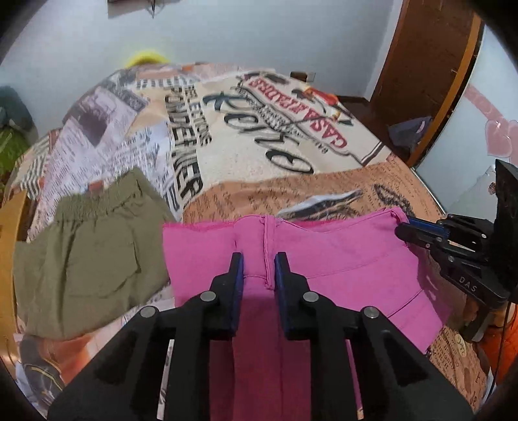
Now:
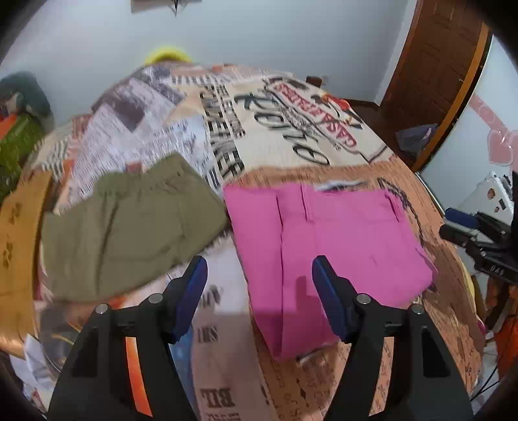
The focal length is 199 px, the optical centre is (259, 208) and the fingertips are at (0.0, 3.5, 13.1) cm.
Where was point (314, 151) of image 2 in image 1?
[293, 156]
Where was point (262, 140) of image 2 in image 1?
[229, 147]
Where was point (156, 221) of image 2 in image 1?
[111, 252]
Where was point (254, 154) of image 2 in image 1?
[218, 166]
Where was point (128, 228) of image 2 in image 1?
[84, 261]
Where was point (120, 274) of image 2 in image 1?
[81, 312]
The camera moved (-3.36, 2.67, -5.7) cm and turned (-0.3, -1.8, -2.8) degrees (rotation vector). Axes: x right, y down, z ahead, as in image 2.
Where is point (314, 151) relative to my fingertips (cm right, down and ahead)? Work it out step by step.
Match in image 1: (293, 156)
Lens distortion: too large to triangulate
Estimated depth ~ 31.1 cm
Right of the camera ~ 9.0 cm
Down from the camera ~ -9.5 cm
From the fingertips = (right, down, depth) - fingertips = (9.0, -9.5, 31.1) - (0.0, 3.5, 13.1) = (9.0, -13.0, 18.0) cm
Would the fingertips close on that exact spot? no
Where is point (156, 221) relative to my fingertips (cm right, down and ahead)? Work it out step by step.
Match in image 1: (111, 252)
Lens distortion: too large to triangulate
Estimated depth ~ 25.5 cm
Right of the camera ~ -14.7 cm
Down from the camera ~ 1.8 cm
From the fingertips = (right, down, depth) - fingertips = (-14.7, 1.8, 25.5) - (0.0, 3.5, 13.1) = (-14.7, -1.7, 12.4) cm
Would the fingertips close on that exact spot? no
